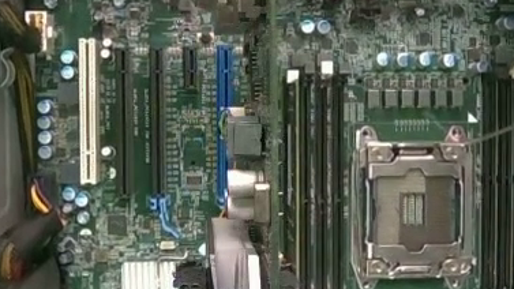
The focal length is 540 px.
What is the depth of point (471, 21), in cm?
33.1
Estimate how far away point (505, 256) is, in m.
0.33
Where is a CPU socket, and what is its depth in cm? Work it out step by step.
Position in the image: (413, 186)
Edge pixels: (412, 142), (412, 277)
Span in pixels = 277 − 142 = 135 px
Physical span ≈ 8.3 cm
Distance = focal length × physical span / span in pixels = 540 × 8.3 / 135 = 33.2 cm
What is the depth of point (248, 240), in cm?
13.9
